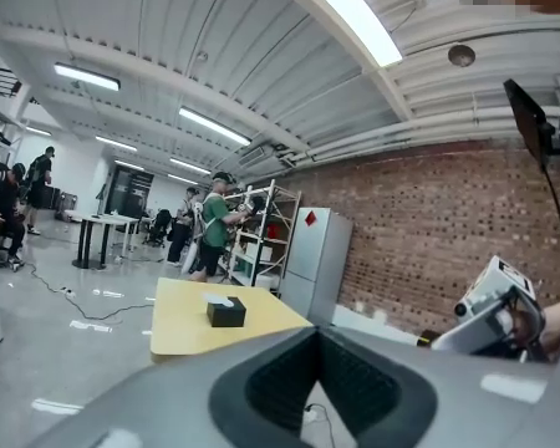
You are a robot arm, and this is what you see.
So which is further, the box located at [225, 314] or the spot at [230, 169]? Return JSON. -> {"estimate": "spot at [230, 169]"}
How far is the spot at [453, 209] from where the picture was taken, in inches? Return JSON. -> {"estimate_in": 55.4}
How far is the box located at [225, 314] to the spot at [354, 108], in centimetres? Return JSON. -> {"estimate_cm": 268.0}
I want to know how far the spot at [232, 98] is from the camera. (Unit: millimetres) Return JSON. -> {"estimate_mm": 2601}
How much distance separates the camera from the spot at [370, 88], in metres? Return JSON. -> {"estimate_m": 1.753}
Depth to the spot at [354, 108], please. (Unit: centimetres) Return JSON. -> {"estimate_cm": 216.3}
